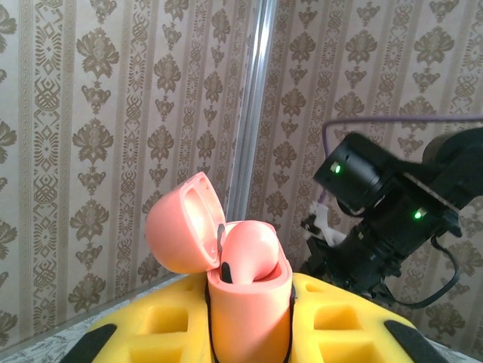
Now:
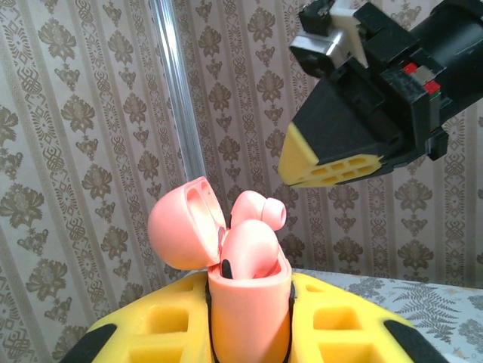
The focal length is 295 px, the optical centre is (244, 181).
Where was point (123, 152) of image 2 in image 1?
[190, 124]
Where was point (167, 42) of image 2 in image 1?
[259, 36]
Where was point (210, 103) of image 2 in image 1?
[281, 105]
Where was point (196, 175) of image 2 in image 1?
[242, 170]
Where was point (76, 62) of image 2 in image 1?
[182, 24]
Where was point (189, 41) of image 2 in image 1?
[281, 41]
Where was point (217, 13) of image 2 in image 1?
[319, 24]
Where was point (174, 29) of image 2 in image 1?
[270, 26]
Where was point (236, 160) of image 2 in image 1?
[288, 168]
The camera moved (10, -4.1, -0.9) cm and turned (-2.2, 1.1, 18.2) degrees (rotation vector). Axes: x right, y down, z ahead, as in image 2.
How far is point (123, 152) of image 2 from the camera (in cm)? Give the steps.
Match in image 1: (190, 124)
Lens distortion: small
Corrected for the turn = (190, 124) rotated by (2.2, -1.1, -18.2) degrees = (167, 133)
Parallax in x = 167 − 123 = 44 px
Pixels from centre = 167 − 244 = -77 px
Depth = (focal length × move right − pixels from centre × move ahead) ÷ parallax = (295 × 10 − (-77) × (-0.9)) ÷ 44 = (2950 − 69.3) ÷ 44 = 2880.7 ÷ 44 = 65.5 cm
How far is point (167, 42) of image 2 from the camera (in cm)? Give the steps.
Match in image 1: (259, 36)
Lens distortion: small
Corrected for the turn = (259, 36) rotated by (2.2, -1.1, -18.2) degrees = (205, 25)
Parallax in x = 205 − 167 = 38 px
Pixels from centre = 205 − 244 = -39 px
Depth = (focal length × move right − pixels from centre × move ahead) ÷ parallax = (295 × 10 − (-39) × (-0.9)) ÷ 38 = (2950 − 35.1) ÷ 38 = 2914.9 ÷ 38 = 76.7 cm
